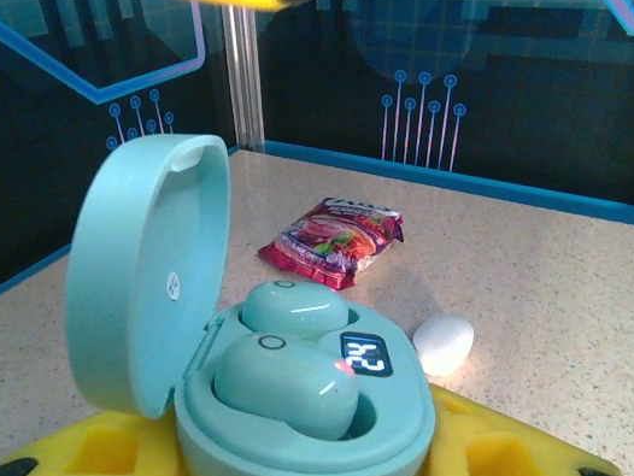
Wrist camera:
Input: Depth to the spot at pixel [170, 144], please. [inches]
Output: 2.5 inches
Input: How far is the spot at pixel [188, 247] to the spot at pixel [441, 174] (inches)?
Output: 27.1 inches
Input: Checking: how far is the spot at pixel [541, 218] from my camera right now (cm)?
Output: 59.3 centimeters
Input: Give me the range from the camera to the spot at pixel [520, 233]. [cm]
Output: 56.5 centimeters
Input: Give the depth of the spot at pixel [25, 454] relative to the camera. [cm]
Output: 5.9 centimeters
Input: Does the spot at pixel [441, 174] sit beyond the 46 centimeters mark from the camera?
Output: yes
